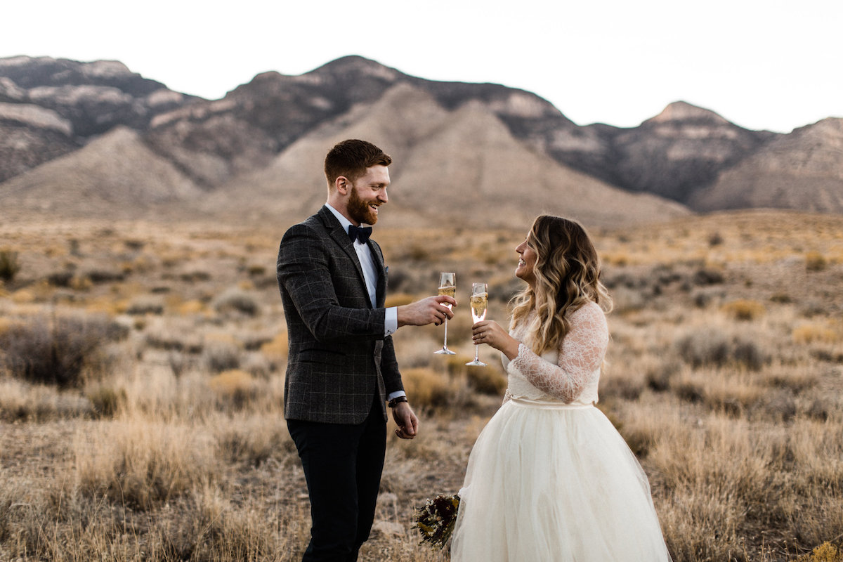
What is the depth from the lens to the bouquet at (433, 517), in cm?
276.8
